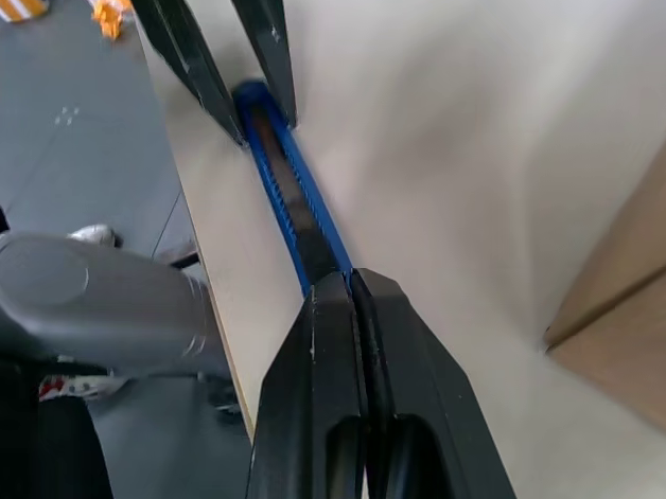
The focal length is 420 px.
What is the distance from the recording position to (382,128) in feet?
0.51

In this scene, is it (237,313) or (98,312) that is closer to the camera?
(237,313)

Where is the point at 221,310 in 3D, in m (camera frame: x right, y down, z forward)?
(-0.034, 0.019, 0.127)

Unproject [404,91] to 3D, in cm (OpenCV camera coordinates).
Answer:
(2.8, -6.2, 16.3)

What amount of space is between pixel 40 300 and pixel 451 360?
297 mm

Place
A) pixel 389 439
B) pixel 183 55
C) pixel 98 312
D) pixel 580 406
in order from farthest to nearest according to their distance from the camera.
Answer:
pixel 98 312 → pixel 183 55 → pixel 580 406 → pixel 389 439

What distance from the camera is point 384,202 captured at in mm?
139

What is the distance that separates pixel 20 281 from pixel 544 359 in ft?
0.99

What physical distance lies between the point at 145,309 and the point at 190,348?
6.7cm

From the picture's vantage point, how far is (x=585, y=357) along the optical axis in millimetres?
94

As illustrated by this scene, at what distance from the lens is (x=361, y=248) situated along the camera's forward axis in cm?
13.2

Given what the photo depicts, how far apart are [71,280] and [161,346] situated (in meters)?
0.10

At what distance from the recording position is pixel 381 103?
0.535 ft

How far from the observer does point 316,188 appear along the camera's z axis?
0.14m

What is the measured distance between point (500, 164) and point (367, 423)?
0.11m

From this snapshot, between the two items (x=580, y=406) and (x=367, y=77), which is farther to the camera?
(x=367, y=77)

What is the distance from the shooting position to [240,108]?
16.0 cm

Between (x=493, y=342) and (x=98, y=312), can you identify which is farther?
(x=98, y=312)

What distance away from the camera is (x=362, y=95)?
0.17 meters

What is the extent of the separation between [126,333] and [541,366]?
31.0 cm

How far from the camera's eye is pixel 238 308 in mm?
127

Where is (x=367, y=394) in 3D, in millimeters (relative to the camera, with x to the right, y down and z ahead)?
(5, 22, 62)

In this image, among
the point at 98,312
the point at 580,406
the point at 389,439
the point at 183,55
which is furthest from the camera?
the point at 98,312
